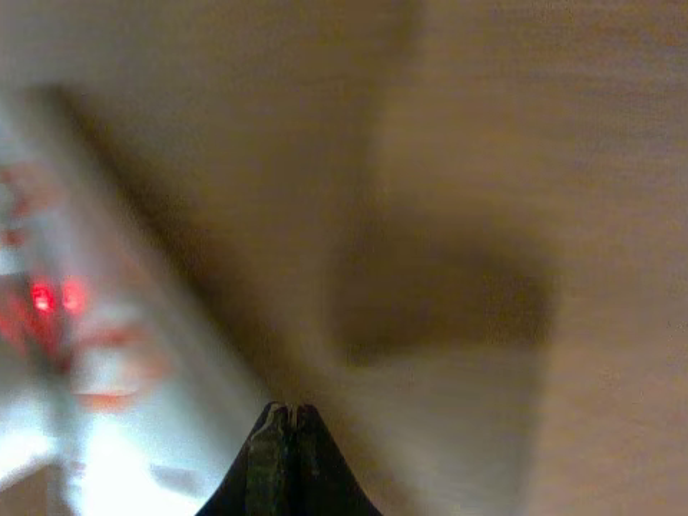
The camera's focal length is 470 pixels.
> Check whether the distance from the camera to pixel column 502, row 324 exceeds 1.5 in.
yes
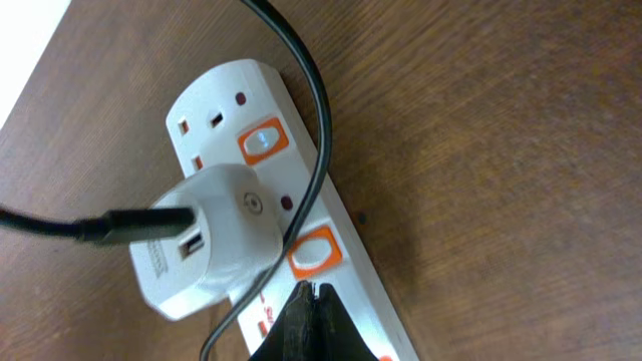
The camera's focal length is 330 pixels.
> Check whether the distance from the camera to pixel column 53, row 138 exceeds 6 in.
yes
